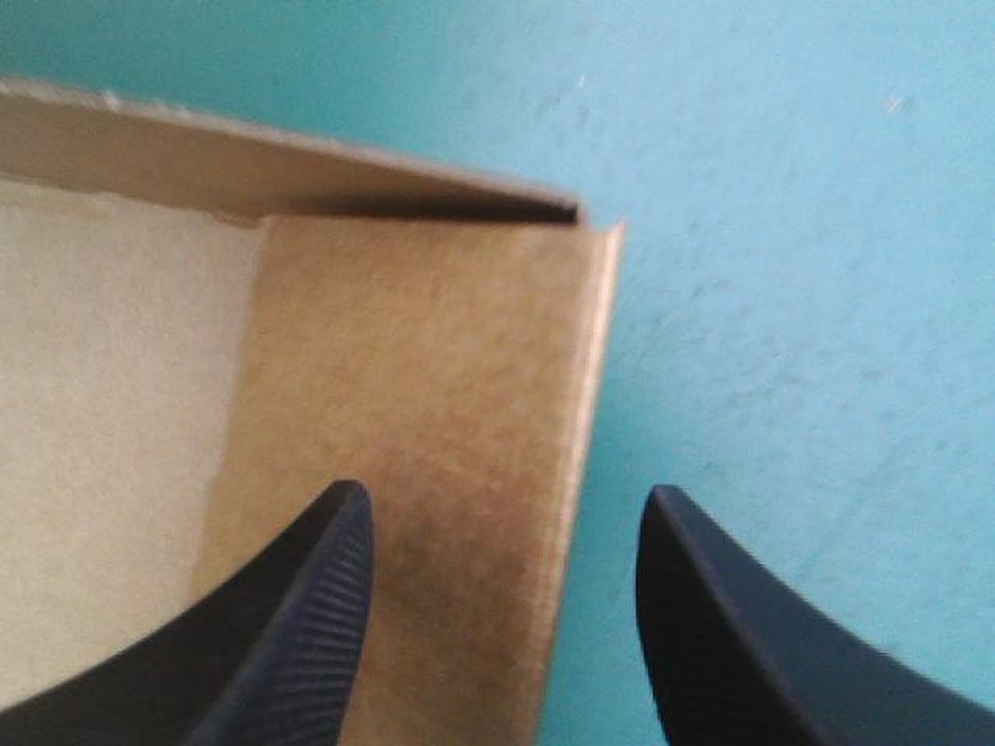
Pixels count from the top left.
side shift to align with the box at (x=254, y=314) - Left 7.0 cm.
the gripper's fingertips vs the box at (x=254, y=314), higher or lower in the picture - Lower.
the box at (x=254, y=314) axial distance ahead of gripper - 10.1 cm.
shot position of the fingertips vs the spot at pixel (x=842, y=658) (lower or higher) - Higher.
